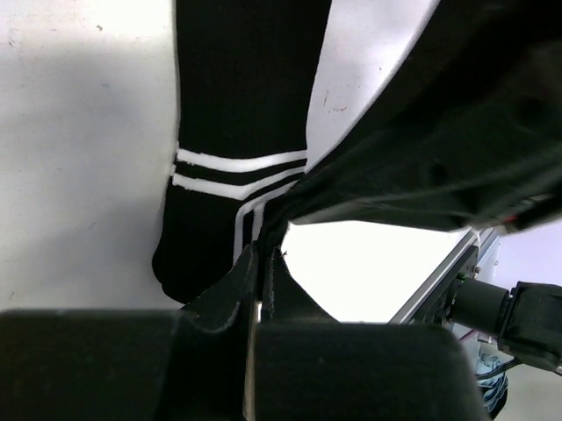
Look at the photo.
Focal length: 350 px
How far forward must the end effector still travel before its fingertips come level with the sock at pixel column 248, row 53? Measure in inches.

2.6 inches.

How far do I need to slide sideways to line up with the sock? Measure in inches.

0.3 inches left.

